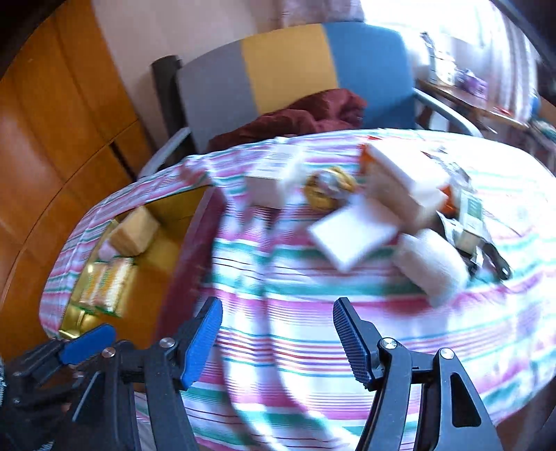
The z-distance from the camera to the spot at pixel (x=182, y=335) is 0.08 m.
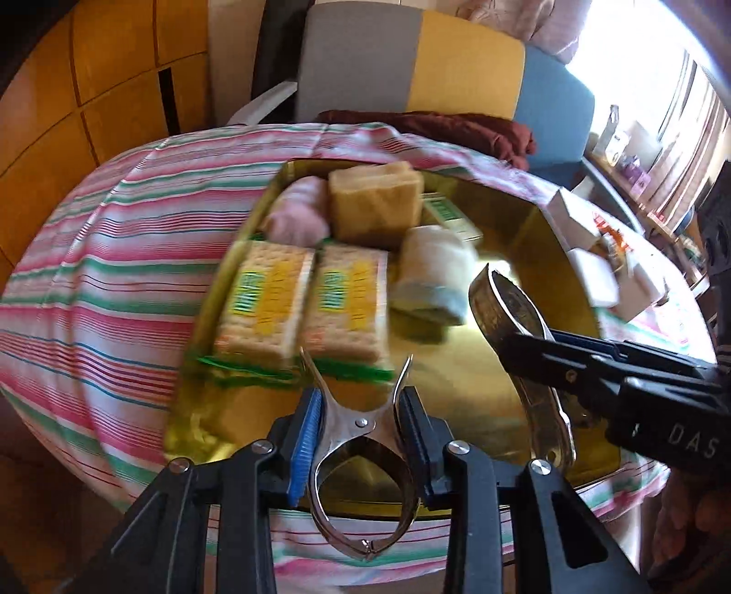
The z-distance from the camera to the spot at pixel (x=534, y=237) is 0.25 m.
